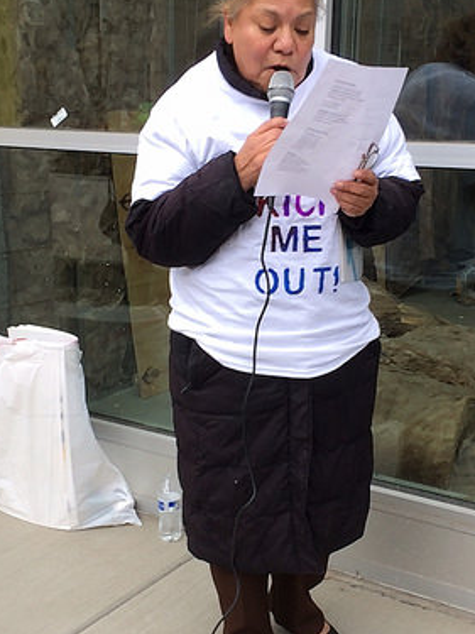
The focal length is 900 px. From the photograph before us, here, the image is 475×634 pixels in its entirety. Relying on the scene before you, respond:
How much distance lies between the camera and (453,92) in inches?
100.0

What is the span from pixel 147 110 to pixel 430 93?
1.02 metres

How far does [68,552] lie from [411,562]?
3.71 ft

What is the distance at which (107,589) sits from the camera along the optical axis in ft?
8.98

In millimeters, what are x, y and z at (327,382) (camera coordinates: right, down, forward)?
(209, 154, 2084)

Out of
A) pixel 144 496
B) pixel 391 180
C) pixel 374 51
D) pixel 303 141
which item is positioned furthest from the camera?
pixel 144 496

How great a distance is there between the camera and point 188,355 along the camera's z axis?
212 cm

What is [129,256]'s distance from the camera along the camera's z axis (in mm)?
3348

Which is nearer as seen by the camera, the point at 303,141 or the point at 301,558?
the point at 303,141

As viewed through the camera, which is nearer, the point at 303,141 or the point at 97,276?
the point at 303,141

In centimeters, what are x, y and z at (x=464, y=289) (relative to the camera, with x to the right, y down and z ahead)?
(67, -8, 266)

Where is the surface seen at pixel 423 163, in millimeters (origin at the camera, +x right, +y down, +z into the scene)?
(523, -431, 2542)

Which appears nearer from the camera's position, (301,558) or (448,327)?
(301,558)

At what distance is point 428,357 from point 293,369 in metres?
0.86

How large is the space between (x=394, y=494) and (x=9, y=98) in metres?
2.03

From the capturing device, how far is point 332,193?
192 centimetres

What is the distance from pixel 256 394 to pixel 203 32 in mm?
1439

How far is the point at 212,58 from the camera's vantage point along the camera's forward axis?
6.89 ft

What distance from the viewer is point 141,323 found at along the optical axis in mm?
3372

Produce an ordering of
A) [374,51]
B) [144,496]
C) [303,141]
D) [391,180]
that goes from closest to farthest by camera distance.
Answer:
1. [303,141]
2. [391,180]
3. [374,51]
4. [144,496]

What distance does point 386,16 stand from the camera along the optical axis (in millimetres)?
2628

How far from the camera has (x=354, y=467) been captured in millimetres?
2194

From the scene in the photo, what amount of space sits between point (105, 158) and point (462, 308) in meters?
1.39
